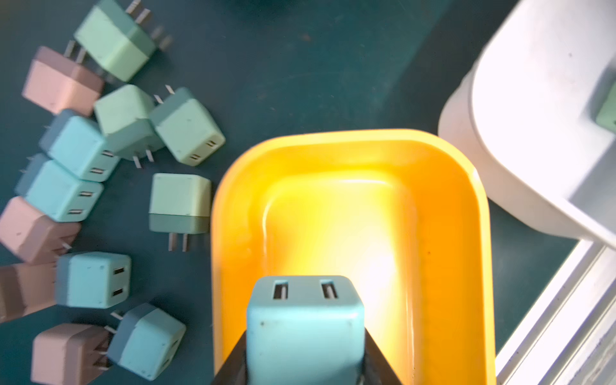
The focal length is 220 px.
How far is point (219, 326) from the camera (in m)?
0.13
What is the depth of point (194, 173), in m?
0.20
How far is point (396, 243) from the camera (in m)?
0.18
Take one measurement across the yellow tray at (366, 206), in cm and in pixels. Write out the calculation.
Real span: about 16.1 cm
Opposite edges: (211, 260), (490, 256)
Span in pixels = sqrt((490 - 211)^2 + (260 - 256)^2) = 279 px
